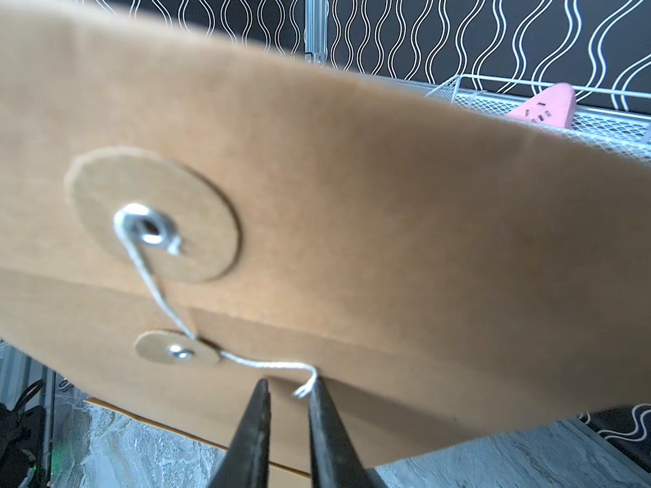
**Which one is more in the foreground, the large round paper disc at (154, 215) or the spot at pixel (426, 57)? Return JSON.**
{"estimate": "large round paper disc at (154, 215)"}

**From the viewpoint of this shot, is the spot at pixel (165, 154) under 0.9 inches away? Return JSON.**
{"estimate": false}

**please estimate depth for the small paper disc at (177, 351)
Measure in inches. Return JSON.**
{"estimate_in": 3.5}

